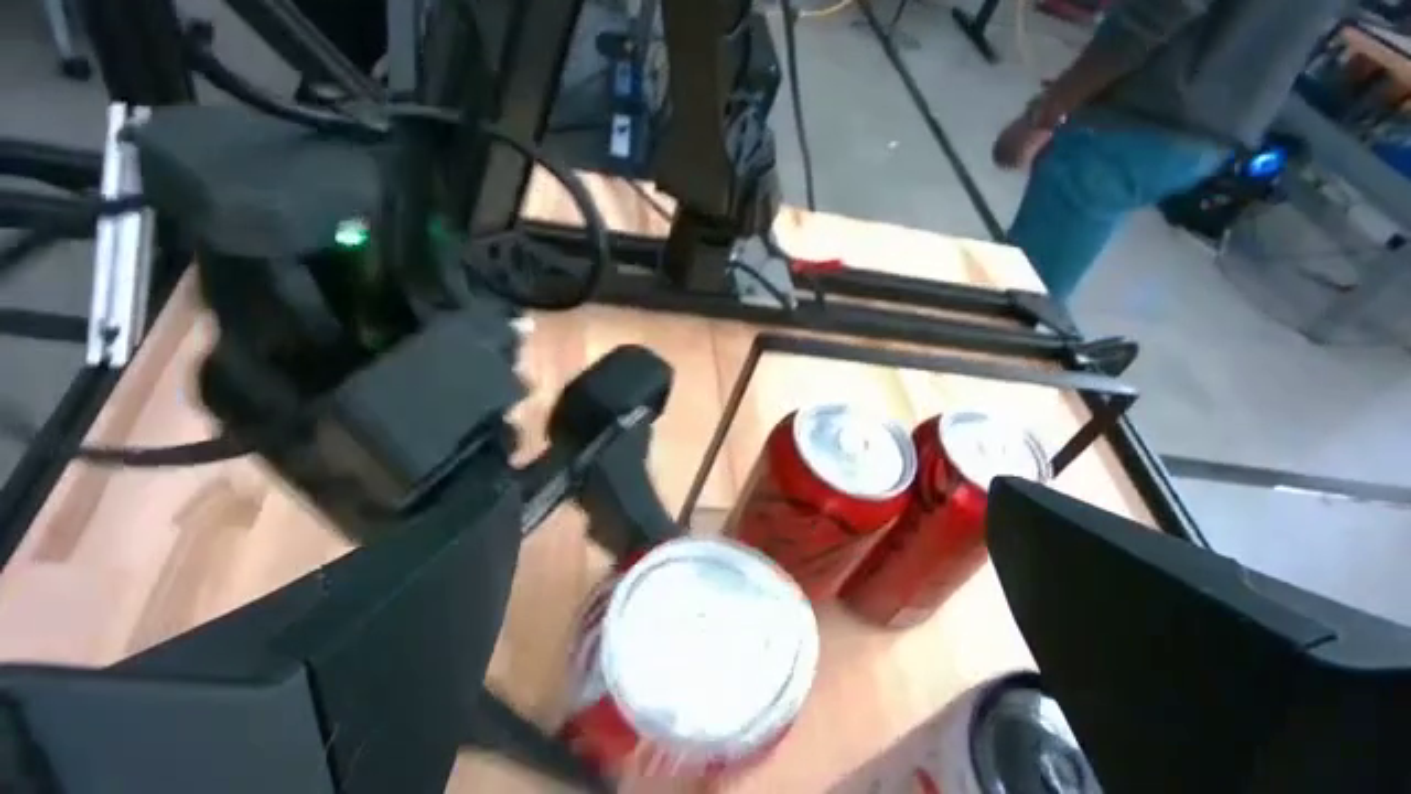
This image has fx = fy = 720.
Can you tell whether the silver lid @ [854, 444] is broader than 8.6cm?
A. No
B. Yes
A

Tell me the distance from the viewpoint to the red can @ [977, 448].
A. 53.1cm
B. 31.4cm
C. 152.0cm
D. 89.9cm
B

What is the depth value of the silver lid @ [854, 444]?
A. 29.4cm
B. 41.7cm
A

